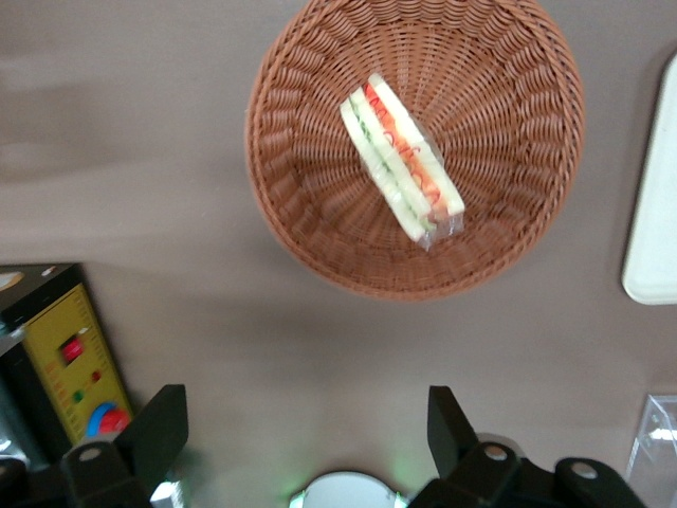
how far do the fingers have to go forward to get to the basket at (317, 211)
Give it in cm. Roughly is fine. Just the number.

28

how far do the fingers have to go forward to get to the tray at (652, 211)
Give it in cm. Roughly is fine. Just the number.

26

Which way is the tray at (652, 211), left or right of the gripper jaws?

right

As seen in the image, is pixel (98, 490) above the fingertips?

No.

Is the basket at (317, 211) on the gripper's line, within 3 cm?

No.

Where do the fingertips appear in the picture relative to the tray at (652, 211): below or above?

Below.

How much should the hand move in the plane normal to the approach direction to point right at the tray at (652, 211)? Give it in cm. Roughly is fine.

right by 33, up by 6

